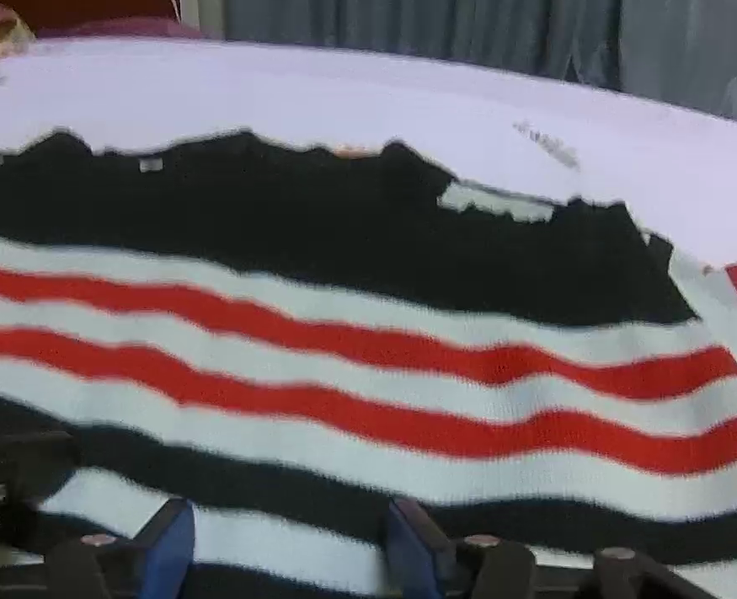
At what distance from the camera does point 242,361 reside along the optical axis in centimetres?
21.0

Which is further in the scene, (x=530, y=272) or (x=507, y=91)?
(x=507, y=91)

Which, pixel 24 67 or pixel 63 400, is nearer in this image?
pixel 63 400

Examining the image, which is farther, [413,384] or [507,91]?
[507,91]

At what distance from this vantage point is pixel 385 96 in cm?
43.2

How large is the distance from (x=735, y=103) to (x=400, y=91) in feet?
4.16

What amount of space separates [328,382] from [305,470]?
0.120 ft

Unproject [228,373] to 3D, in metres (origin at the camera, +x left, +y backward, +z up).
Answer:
(0.047, -0.205, -0.025)

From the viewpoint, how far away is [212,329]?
0.728ft

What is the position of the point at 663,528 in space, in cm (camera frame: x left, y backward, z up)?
(-9.3, -16.8, -6.7)

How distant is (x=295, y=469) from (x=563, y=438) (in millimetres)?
87

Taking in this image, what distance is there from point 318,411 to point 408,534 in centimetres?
8.3

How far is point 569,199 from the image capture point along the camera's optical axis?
33.2 centimetres

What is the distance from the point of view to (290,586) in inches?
5.95

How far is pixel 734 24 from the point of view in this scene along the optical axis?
3.917ft

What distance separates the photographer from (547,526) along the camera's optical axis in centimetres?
16.9

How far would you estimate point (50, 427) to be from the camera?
17.9cm

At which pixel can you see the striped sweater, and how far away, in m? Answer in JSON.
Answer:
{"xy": [309, 403], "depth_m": 0.198}
